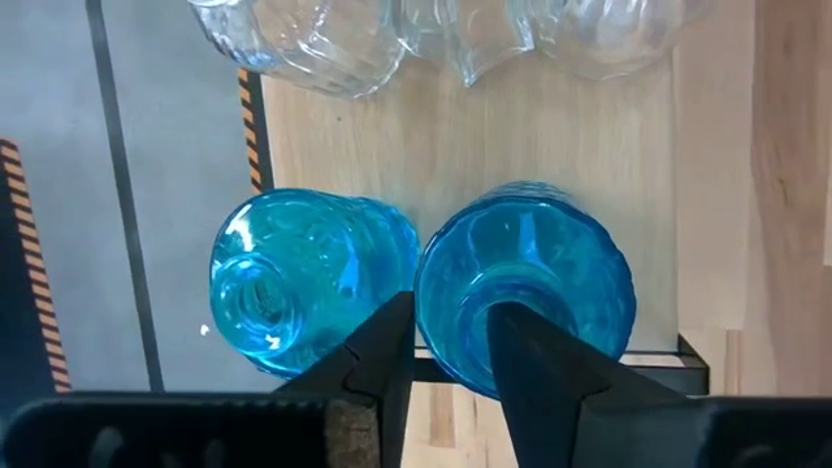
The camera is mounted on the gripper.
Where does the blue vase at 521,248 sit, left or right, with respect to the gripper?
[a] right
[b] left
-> a
